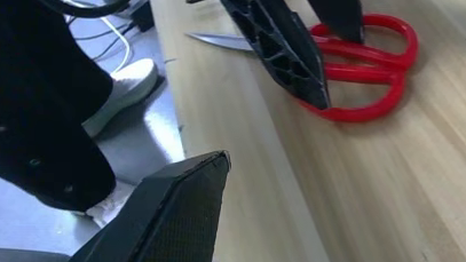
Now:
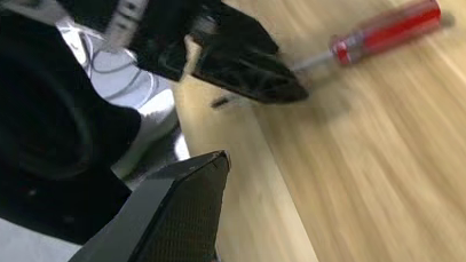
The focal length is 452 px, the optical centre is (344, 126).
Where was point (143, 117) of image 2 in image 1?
[115, 81]
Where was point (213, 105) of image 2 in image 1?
[187, 2]
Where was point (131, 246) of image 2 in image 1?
on the gripper
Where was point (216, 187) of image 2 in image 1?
on the gripper
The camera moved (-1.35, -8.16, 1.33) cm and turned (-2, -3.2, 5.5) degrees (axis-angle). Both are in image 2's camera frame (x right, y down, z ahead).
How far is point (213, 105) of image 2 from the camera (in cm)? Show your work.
Match in image 1: (187, 2)
Lens distortion: small
Corrected for the turn = (187, 2) rotated by (2, 3.2, -5.5) degrees = (202, 2)
Disparity in y = 2 - 105 = -103 px
Pixels from centre = 2 - 126 = -124 px
Depth = (focal length * move down - pixels from centre * move ahead) / disparity = (452 * (-8.16) - (-124) * 1.33) / (-103) = (-3688.32 - (-164.92)) / (-103) = -3523.4 / (-103) = 34.2 cm
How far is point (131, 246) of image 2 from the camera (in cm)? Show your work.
Match in image 1: it moves with the camera, so can't triangulate
Depth ~ 6.5 cm
